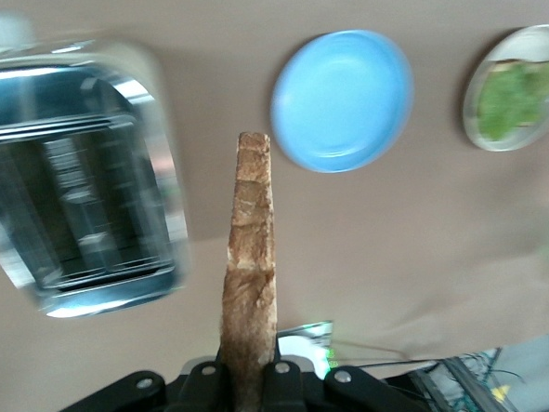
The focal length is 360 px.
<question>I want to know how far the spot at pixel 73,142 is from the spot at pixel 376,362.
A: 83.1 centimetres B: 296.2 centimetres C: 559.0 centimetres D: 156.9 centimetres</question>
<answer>A</answer>
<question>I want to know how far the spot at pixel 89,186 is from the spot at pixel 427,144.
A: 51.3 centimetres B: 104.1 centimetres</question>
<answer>A</answer>
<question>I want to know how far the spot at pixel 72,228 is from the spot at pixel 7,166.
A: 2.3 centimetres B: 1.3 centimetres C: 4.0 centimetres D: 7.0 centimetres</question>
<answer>D</answer>
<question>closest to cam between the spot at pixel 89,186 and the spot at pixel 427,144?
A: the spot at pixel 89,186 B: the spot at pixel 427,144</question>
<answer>A</answer>
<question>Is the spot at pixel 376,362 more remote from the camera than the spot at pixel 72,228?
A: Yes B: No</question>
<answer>A</answer>
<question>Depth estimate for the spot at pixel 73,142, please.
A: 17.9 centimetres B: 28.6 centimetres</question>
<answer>B</answer>
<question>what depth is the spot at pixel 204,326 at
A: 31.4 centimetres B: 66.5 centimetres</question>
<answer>B</answer>
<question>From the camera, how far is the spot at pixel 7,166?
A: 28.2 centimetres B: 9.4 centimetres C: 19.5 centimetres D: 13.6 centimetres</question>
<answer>A</answer>
